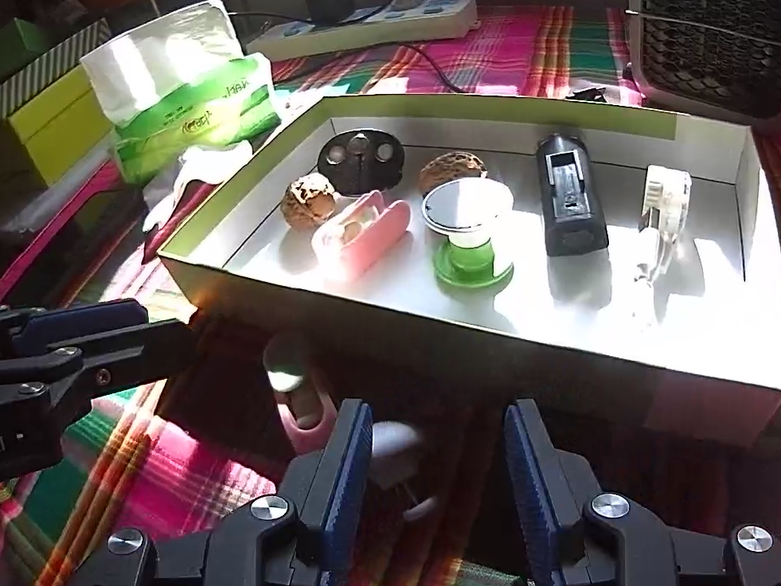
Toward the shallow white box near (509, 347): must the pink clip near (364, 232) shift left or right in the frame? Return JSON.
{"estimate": "right"}
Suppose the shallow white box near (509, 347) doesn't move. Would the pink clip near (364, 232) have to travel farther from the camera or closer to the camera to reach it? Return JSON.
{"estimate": "closer"}
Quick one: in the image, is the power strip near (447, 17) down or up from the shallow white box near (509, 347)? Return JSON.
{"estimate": "up"}
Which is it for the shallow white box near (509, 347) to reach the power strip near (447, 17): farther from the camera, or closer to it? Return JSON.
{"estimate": "farther"}
